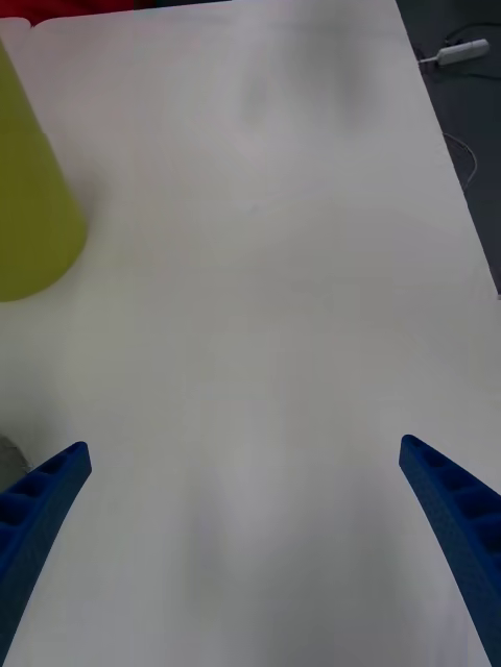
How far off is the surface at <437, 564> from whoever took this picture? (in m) 0.300 m.
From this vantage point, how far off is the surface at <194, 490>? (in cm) 33.6 cm.
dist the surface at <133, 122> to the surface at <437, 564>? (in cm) 60.3 cm.
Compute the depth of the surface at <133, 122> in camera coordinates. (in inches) 21.8 in.
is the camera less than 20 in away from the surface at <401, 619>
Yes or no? Yes.
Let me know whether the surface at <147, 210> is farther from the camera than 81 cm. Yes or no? No.
